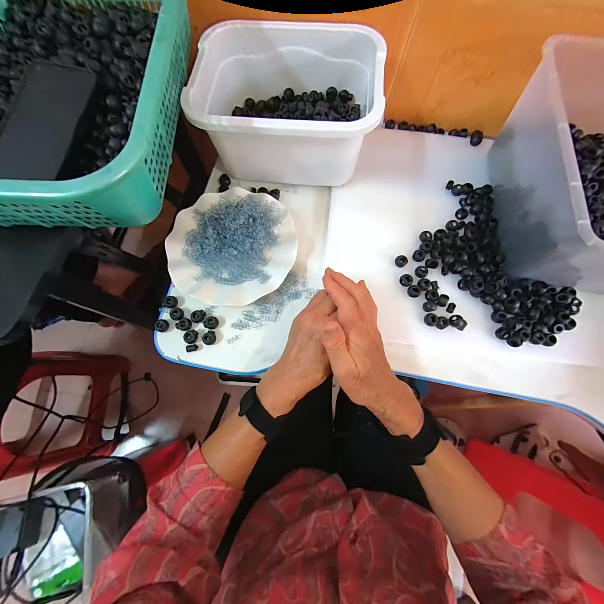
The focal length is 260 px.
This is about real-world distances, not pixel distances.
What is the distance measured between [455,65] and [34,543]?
1160mm

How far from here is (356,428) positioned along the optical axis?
49.2cm

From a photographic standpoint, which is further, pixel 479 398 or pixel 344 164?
pixel 479 398

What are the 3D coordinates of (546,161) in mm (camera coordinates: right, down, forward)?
(283, -162, 299)

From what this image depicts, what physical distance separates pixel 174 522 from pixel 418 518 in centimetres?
32.2

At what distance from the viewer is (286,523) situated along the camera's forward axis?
339 millimetres

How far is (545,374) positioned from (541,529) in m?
0.96

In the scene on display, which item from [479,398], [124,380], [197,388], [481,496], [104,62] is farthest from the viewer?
[197,388]

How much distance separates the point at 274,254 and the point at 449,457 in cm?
32.6

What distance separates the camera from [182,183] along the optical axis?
0.56 meters

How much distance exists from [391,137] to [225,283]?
38.9 cm

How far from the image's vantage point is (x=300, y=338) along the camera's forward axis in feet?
0.95

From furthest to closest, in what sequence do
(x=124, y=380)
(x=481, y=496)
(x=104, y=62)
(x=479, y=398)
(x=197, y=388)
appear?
1. (x=197, y=388)
2. (x=124, y=380)
3. (x=479, y=398)
4. (x=104, y=62)
5. (x=481, y=496)

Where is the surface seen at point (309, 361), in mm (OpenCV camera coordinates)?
(8, 67, 288)

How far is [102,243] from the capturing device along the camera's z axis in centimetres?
44.8

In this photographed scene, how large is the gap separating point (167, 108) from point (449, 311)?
0.43 m

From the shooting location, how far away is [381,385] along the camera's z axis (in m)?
0.27

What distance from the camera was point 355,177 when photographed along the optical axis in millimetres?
434

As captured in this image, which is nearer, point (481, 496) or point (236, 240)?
point (481, 496)

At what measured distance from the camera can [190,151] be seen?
551mm

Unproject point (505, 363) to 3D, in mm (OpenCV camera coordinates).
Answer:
(280, 85, 355)

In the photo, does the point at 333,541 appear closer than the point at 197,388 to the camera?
Yes

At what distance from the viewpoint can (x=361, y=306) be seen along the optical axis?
290 mm
